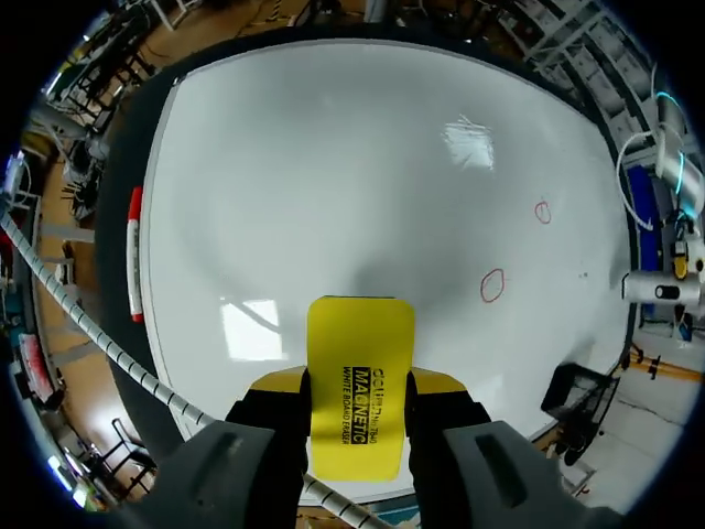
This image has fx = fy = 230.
<question>Next: the spot at pixel <219, 213> or the eraser seen at <359, 386>, which is closer to the camera?</question>
<answer>the eraser seen at <359, 386></answer>
<question>Depth to the spot at pixel <396, 281>, please.</question>
<answer>7.4 inches</answer>
<question>Estimate how far from the lens the spot at pixel <540, 268> is.</question>
<answer>8.1 inches</answer>
<question>How far is the eraser seen at <359, 386> located from the spot at pixel <540, 268>?</question>
<answer>9.6 inches</answer>
